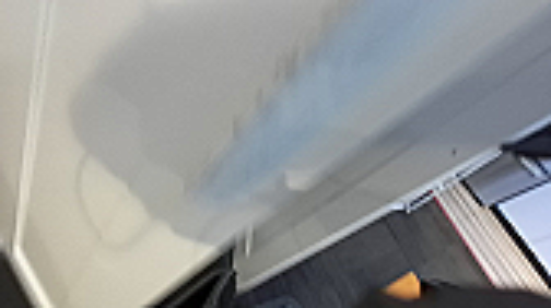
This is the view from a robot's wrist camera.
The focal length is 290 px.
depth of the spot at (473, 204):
3.0 m
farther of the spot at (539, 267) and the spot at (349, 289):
the spot at (539, 267)
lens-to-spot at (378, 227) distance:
1.9 m
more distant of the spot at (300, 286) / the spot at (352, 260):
the spot at (352, 260)
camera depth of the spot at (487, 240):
2.6 m
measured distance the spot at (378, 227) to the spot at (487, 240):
1.5 m
